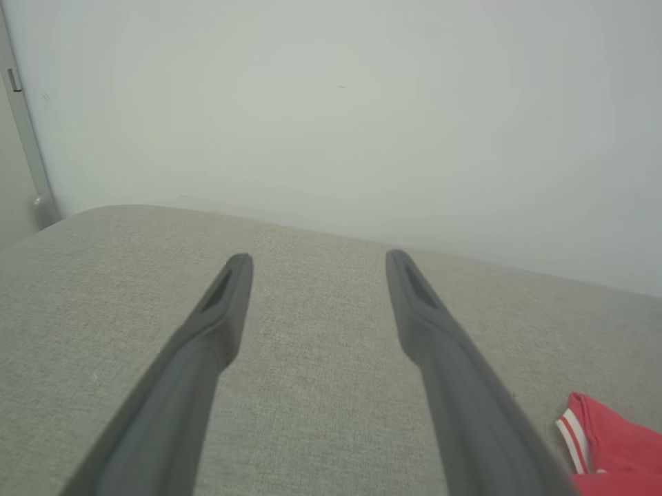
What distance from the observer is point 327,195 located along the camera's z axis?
1.965ft

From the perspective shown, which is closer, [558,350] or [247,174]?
[558,350]

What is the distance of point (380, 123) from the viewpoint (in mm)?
525

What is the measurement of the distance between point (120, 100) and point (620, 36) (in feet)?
2.508

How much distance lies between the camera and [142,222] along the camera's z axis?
41.2 cm

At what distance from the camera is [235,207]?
63.7 cm

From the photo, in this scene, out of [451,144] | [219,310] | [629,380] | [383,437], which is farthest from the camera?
[451,144]

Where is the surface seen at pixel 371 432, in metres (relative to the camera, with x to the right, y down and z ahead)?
(0.025, 0.114, 0.213)

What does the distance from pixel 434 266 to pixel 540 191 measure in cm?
28.9

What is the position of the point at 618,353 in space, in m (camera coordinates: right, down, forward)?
(0.262, 0.096, 0.301)

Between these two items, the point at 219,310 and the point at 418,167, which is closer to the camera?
the point at 219,310

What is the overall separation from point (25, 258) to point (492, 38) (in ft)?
2.014

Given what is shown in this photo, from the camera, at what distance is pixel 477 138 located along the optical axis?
0.517 m

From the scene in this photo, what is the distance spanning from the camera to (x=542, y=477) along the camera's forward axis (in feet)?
0.160

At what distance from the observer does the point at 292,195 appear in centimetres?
60.8

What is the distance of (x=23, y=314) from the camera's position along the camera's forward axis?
259mm

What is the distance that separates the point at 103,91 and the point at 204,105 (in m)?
0.181

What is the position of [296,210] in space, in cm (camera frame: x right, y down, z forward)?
(-6.4, -7.0, 62.2)

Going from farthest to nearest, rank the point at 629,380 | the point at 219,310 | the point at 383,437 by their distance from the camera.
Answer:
the point at 629,380 > the point at 383,437 > the point at 219,310

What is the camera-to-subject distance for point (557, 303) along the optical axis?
36.3 cm

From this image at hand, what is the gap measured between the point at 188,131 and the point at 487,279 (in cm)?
52.1

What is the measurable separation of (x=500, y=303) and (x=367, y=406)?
0.199 meters

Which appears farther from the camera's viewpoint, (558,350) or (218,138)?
(218,138)
